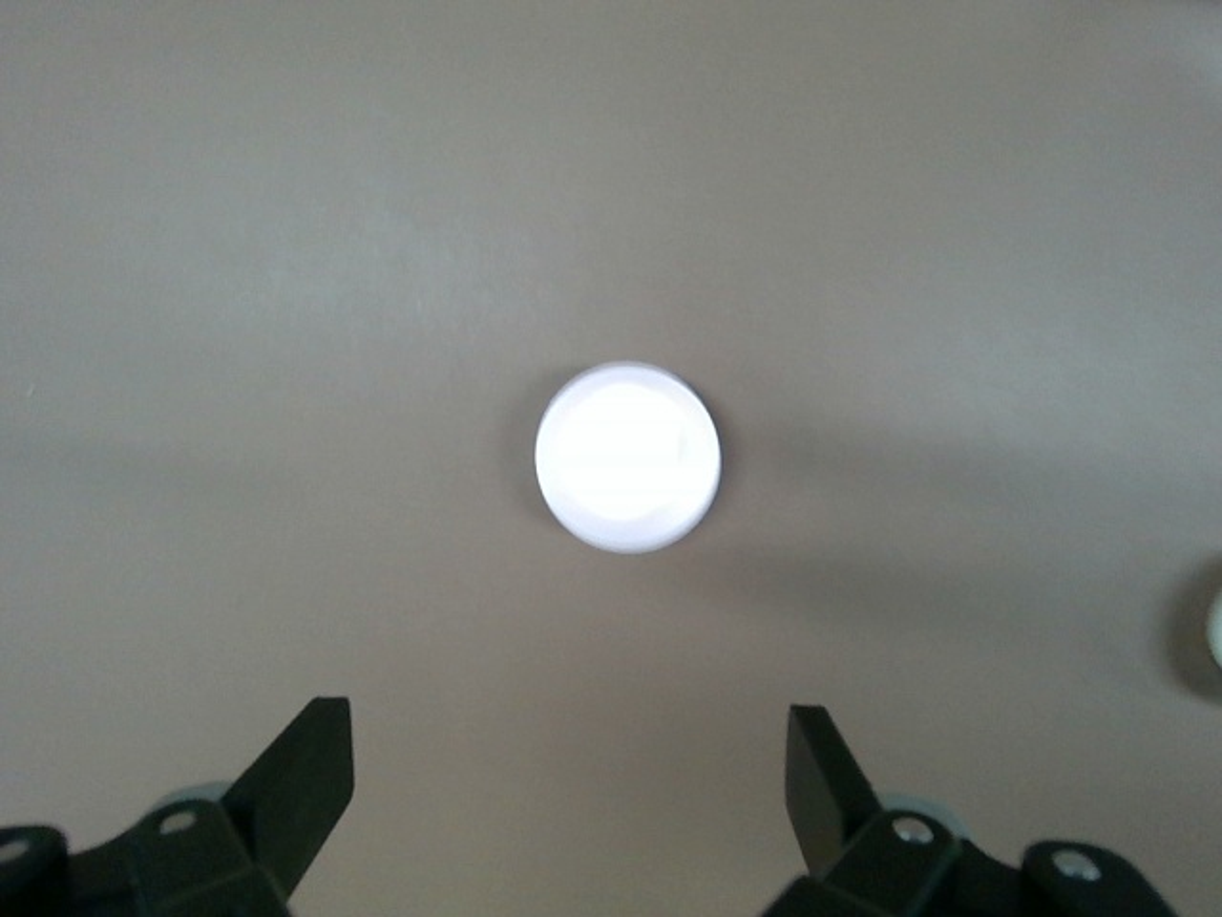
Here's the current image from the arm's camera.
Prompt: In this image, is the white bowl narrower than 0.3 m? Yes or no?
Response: yes

